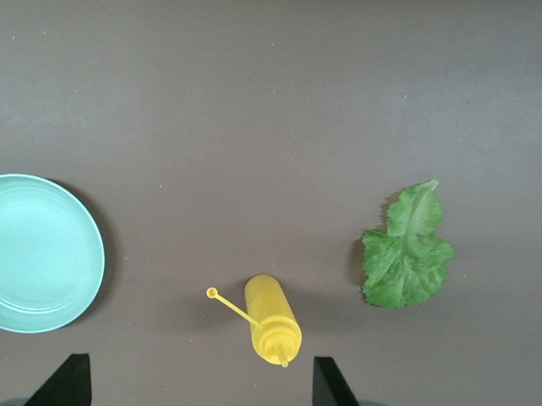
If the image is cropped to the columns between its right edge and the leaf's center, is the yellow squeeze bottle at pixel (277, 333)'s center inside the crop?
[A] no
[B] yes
A
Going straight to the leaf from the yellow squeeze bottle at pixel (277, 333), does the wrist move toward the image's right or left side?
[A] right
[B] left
A
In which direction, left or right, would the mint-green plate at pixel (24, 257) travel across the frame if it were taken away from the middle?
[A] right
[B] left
B
